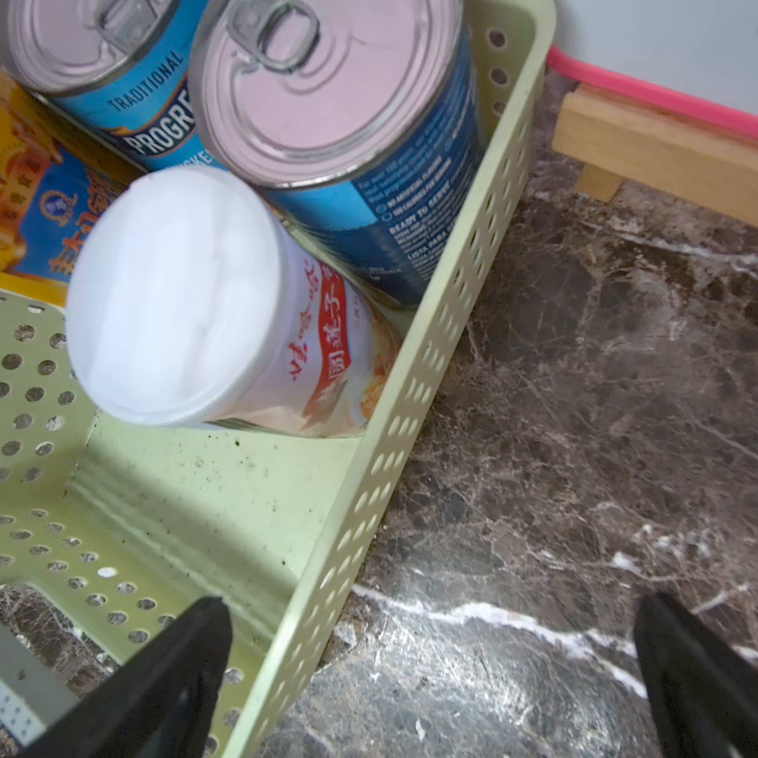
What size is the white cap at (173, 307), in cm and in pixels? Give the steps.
True size ~ 6.1 cm
Edge pixels: (147, 424), (206, 166)
Size in the image = sqrt((206 - 147)**2 + (424 - 166)**2) = 265 px
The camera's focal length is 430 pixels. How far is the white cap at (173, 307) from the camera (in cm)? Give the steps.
Depth = focal length * true size / size in the image = 430 * 6.1 / 265 = 9.9 cm
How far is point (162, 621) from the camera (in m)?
0.21
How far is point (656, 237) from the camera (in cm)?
20.0
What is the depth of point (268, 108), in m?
0.12
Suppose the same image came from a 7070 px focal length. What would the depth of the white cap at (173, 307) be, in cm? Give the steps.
Depth = focal length * true size / size in the image = 7070 * 6.1 / 265 = 162.7 cm
